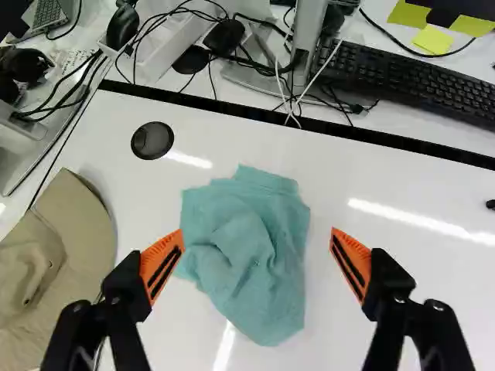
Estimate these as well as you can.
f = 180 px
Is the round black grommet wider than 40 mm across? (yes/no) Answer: yes
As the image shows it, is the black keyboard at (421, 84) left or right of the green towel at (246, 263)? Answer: right
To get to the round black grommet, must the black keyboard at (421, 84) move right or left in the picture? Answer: left
